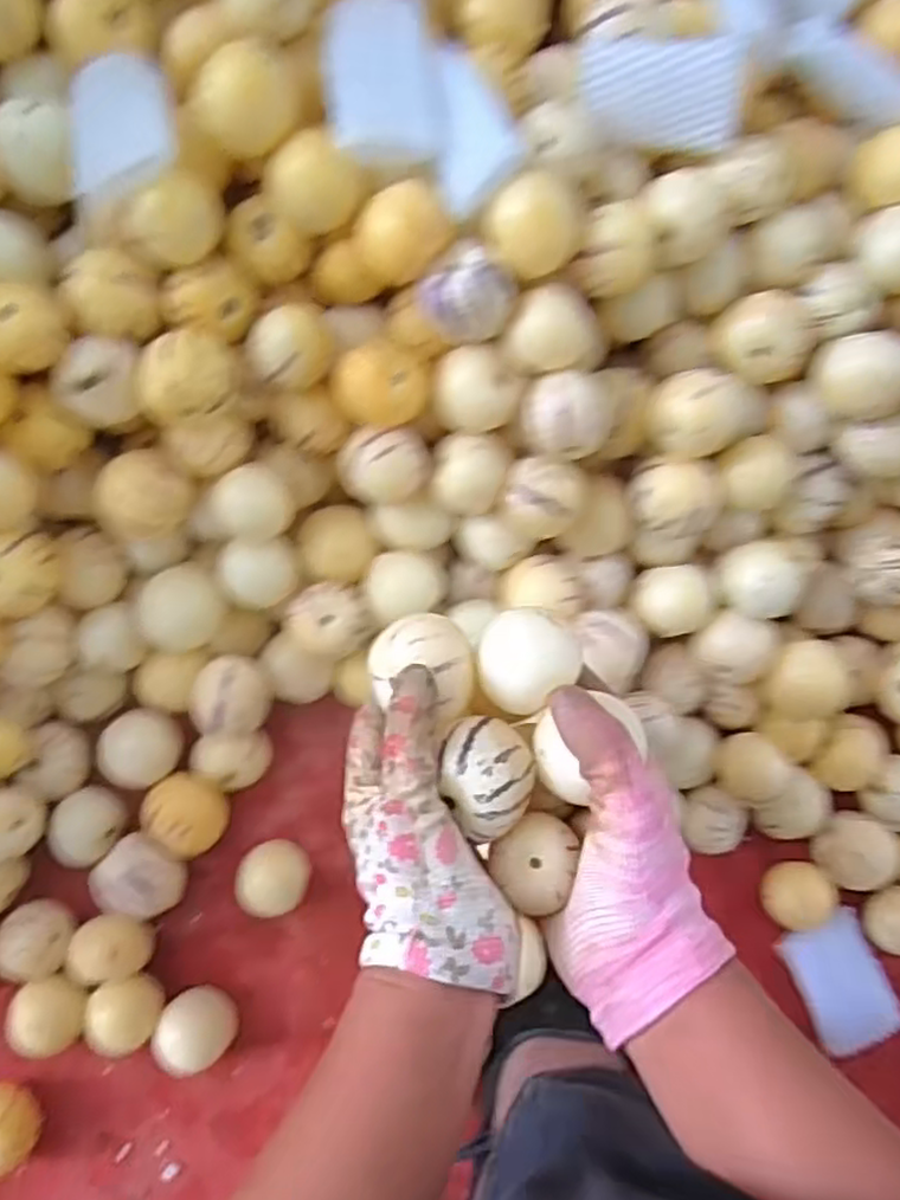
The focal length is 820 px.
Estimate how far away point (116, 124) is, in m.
0.419
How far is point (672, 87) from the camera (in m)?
0.445
